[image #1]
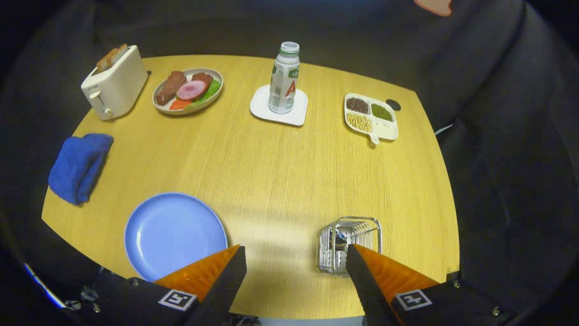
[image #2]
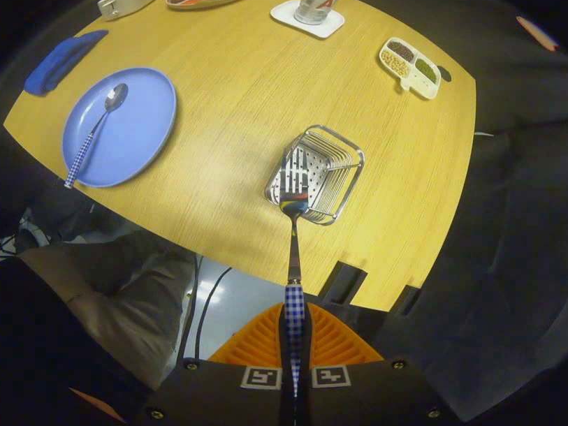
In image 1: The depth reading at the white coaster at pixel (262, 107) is 49.5 cm.
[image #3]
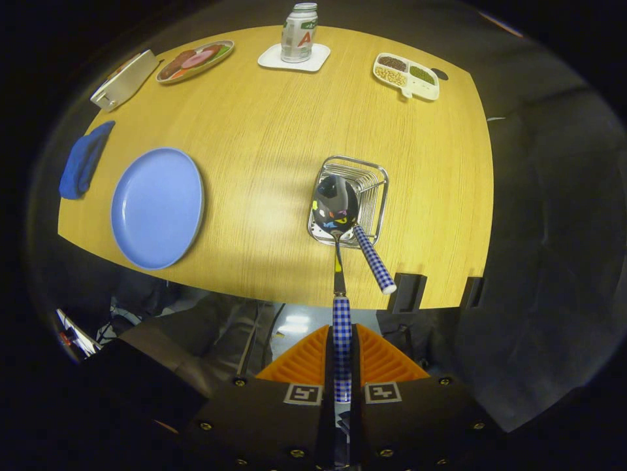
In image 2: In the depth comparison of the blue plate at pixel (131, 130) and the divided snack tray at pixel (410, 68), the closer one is the blue plate.
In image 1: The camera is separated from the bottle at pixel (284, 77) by 38.8 cm.
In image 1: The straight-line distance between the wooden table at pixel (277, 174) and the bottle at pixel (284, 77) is 22.1 cm.
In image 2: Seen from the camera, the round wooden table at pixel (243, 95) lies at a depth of 28.5 cm.
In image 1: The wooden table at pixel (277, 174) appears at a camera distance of 40.2 cm.
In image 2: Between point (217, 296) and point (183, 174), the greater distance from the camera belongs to point (217, 296).
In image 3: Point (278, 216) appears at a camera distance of 30.5 cm.
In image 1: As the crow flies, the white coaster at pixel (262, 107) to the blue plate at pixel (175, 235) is 37.8 cm.
